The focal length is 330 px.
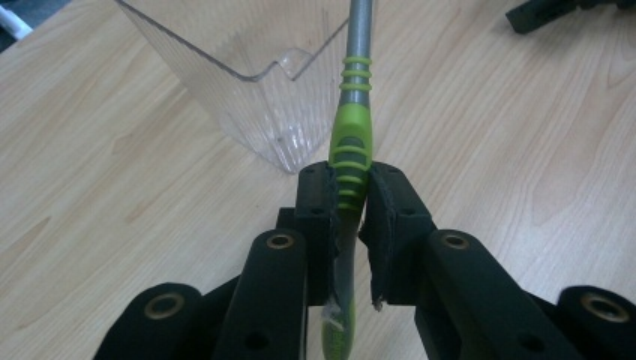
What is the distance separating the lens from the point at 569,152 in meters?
0.22

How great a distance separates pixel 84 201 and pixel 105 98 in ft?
0.32

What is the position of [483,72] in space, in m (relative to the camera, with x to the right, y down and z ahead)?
(0.129, -0.084, 0.252)

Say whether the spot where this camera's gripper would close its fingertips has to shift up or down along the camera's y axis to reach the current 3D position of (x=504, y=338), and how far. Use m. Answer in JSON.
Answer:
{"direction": "down", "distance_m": 0.016}

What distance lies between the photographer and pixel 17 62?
31.2 cm

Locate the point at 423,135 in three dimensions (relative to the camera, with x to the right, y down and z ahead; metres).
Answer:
(0.076, -0.032, 0.235)

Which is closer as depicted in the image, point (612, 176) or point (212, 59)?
point (212, 59)

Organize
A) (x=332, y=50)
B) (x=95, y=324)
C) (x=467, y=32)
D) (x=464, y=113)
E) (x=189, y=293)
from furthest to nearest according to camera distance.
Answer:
(x=467, y=32)
(x=464, y=113)
(x=95, y=324)
(x=332, y=50)
(x=189, y=293)

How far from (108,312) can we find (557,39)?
0.38 m

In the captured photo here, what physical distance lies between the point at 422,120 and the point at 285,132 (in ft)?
0.36

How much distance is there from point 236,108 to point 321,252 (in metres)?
0.12

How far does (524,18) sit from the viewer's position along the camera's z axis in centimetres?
24.8

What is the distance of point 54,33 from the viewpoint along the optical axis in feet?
1.06

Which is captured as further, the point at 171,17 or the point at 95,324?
the point at 95,324

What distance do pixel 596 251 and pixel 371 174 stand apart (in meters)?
0.18

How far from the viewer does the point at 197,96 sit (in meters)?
0.21

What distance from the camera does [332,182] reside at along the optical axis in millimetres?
96

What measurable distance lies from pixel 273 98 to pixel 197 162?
11.7 cm

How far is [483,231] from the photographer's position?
0.20 meters

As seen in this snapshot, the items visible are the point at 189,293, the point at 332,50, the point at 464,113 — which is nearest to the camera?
the point at 189,293

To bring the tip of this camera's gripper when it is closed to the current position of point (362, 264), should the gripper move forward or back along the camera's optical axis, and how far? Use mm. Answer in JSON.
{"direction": "forward", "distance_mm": 90}

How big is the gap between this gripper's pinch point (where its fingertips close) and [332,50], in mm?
99

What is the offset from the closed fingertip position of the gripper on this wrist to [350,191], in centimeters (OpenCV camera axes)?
(0.1, -0.4, -0.7)

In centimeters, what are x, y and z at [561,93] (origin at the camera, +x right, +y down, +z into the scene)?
(18.0, -6.4, 23.8)

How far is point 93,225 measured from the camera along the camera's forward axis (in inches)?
9.14

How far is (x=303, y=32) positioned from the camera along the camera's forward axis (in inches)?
10.55

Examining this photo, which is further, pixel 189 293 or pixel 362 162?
pixel 362 162
